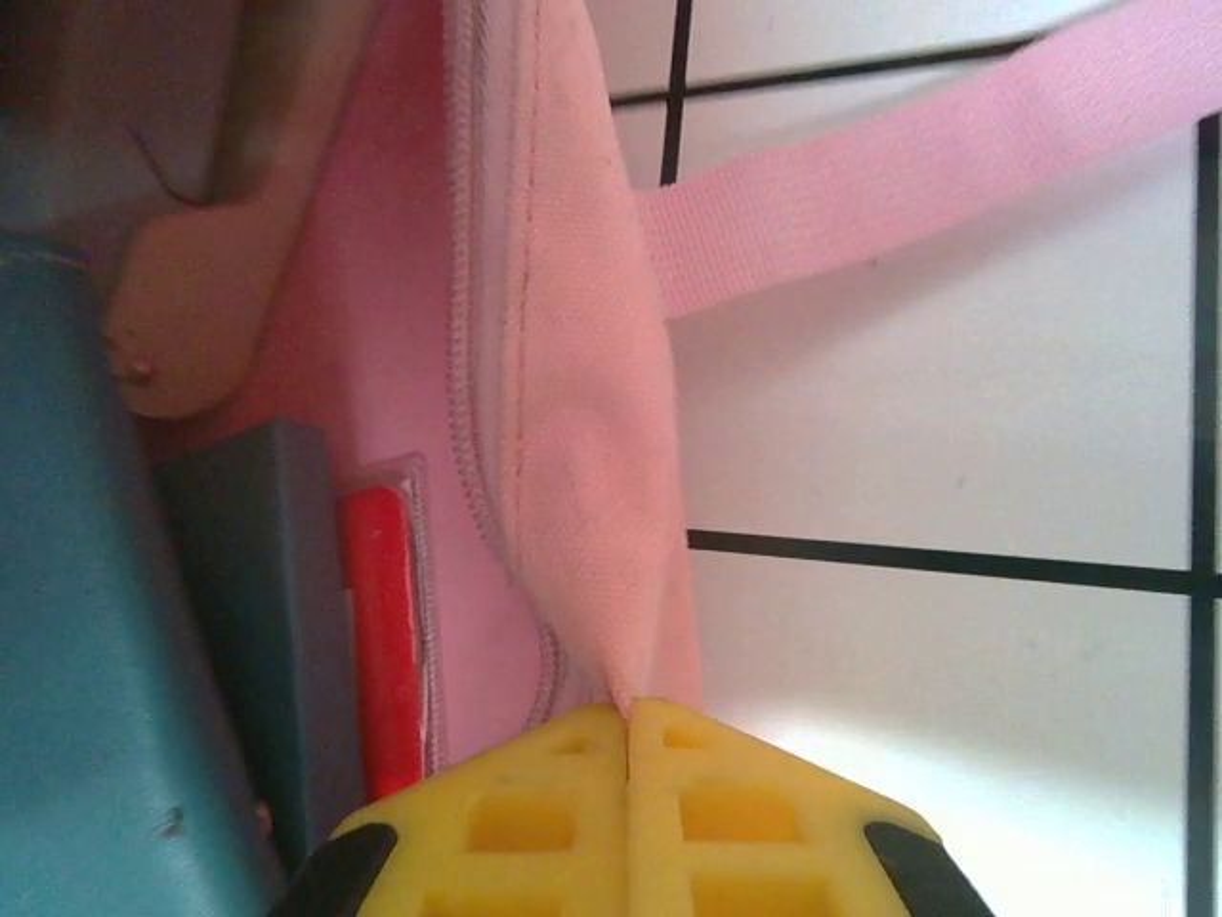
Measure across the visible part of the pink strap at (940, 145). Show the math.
Real size ≈ 2.3 cm
Endpoints: (923, 102), (968, 216)
Apparent size = √((968 − 923)² + (216 − 102)²) = 123 px
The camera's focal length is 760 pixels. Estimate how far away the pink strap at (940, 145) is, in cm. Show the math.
Distance = focal length × real size ÷ apparent size = 760 × 2.3 ÷ 123 = 14.2 cm
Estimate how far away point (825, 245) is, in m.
0.15
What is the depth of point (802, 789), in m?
0.07
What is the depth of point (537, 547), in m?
0.10
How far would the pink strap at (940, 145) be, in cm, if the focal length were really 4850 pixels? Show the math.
Distance = focal length × real size ÷ apparent size = 4850 × 2.3 ÷ 123 = 90.7 cm
